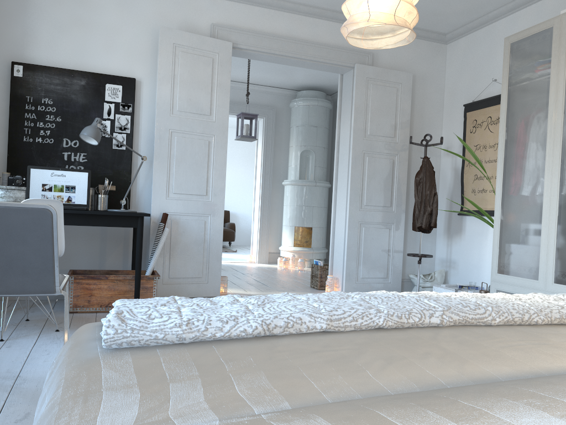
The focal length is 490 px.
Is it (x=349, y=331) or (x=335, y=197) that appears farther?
(x=335, y=197)

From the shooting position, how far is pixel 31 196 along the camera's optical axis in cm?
368

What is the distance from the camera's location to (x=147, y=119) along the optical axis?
4.32 meters

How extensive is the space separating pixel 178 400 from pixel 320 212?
6.94 metres

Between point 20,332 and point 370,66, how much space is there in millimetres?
3883

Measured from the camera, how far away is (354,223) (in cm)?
495

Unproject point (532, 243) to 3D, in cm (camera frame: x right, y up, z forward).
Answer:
(278, -25, 546)

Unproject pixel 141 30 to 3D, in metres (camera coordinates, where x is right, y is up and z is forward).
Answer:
(-1.23, 1.67, 4.28)

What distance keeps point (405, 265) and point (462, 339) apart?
4365 millimetres

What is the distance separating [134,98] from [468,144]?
3235mm

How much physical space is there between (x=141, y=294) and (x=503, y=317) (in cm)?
307

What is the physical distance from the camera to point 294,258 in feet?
24.2

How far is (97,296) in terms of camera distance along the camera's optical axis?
12.0 feet

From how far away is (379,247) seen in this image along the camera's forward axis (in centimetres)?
506

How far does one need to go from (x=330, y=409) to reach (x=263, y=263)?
731 centimetres

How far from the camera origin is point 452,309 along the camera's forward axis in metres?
1.15

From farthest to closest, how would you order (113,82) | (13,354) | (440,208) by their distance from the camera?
(440,208) → (113,82) → (13,354)

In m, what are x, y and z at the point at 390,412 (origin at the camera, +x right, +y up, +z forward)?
(0.12, -0.21, 0.54)

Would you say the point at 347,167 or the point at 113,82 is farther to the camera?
the point at 347,167

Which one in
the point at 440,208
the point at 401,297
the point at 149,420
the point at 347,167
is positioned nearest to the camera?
the point at 149,420

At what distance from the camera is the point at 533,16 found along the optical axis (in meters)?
4.28

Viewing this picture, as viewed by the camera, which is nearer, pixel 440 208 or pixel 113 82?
pixel 113 82

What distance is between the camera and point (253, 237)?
811 cm
